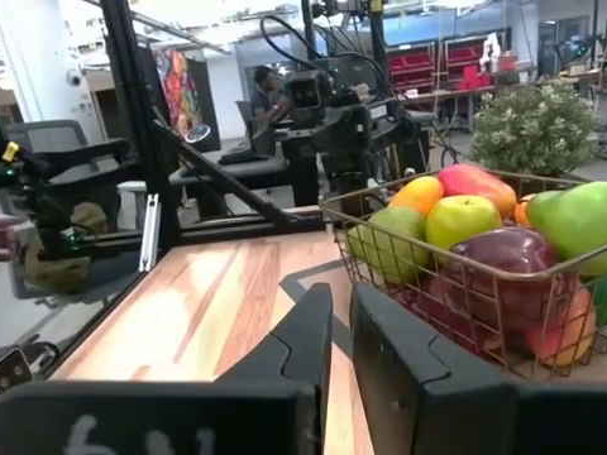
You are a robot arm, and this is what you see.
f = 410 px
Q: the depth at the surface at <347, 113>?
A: 0.56 metres
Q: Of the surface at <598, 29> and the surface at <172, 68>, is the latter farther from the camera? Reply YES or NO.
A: NO
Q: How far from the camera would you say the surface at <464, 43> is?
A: 3.71 metres
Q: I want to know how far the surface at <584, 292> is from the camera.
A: 0.30 metres
